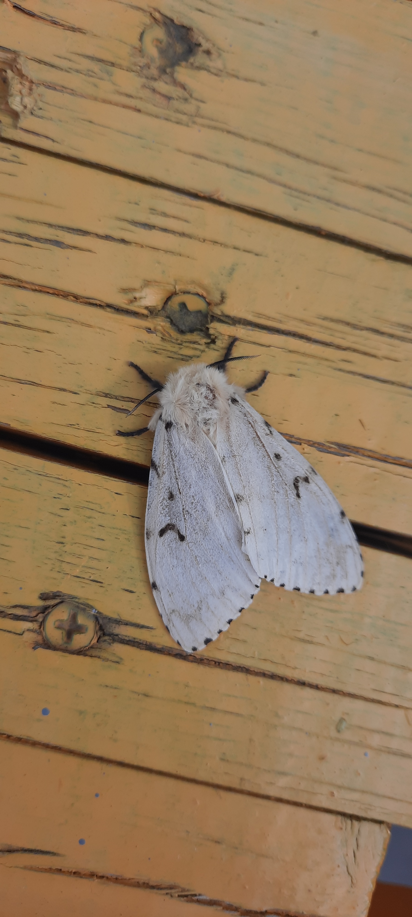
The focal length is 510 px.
the white moth range from camera (cm) = 6.7
lens-to-point at (410, 264) distance (cm) = 6.6
distance camera to the point at (292, 685) (cm) = 6.8
